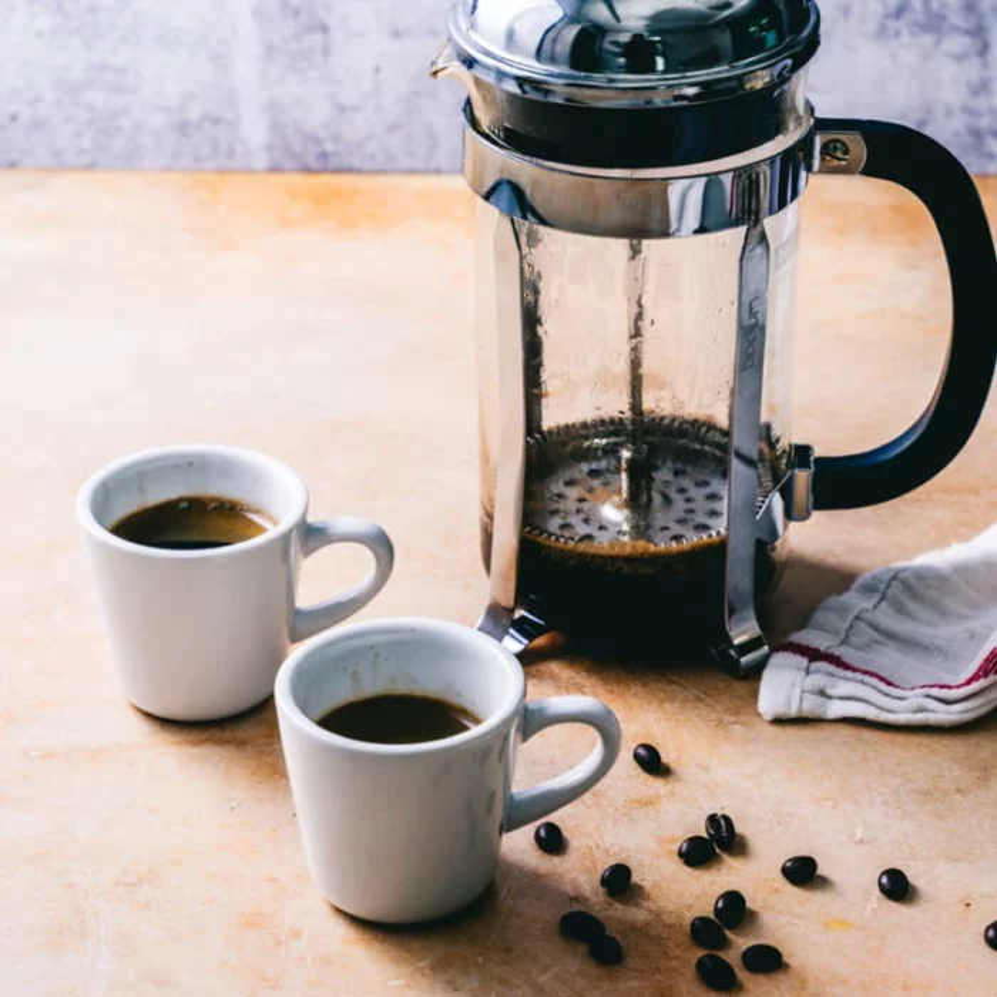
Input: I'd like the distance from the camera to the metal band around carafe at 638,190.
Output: 779 millimetres
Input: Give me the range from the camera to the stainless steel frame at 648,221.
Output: 782 millimetres
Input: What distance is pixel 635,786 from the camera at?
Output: 806 millimetres
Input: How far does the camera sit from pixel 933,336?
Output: 1074 millimetres
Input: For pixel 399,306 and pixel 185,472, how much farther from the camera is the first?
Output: 279 millimetres
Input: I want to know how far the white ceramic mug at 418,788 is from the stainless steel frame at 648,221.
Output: 184 millimetres
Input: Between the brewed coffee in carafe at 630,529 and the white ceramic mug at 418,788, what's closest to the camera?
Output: the white ceramic mug
